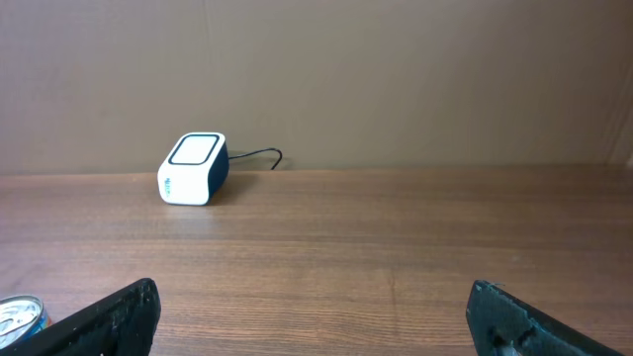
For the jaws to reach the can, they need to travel 10.4 inches to the left, 6.6 inches down and 5.3 inches forward.
